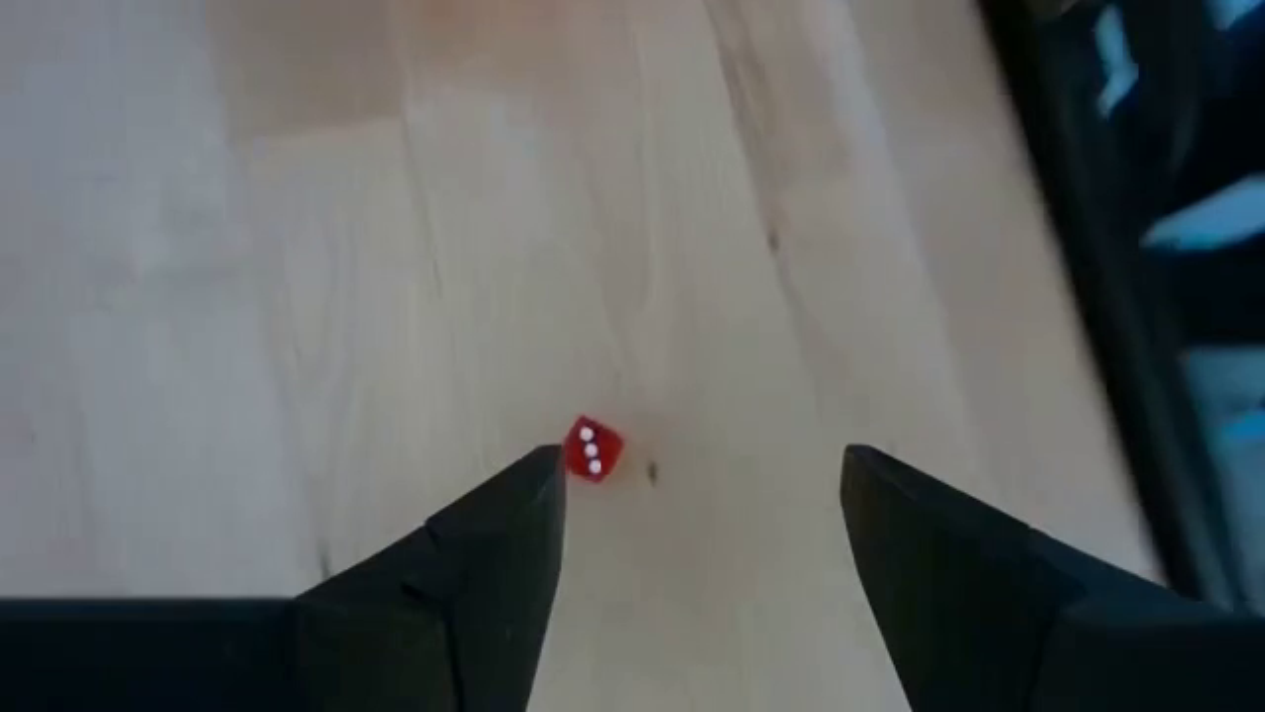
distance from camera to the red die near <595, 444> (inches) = 7.6
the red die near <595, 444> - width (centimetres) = 1.7
